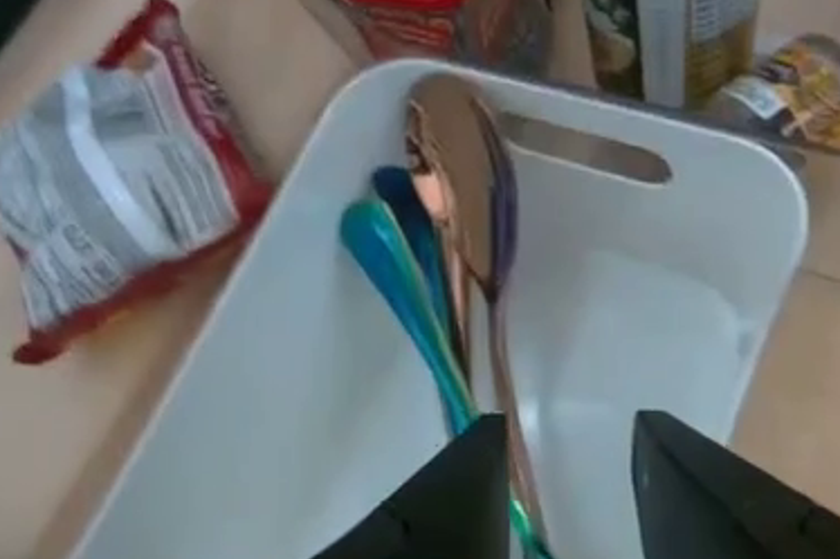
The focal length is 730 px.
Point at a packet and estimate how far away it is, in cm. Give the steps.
Position in the image: (129, 196)
Endpoints: (2, 235), (227, 103)
Size in pixels = sqrt((227 - 2)**2 + (235 - 103)**2) = 261 px
True size ~ 10.7 cm
Depth = focal length * true size / size in pixels = 730 * 10.7 / 261 = 29.9 cm
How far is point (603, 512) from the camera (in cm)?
24.8
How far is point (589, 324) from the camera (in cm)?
27.3
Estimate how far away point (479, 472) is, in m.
0.082
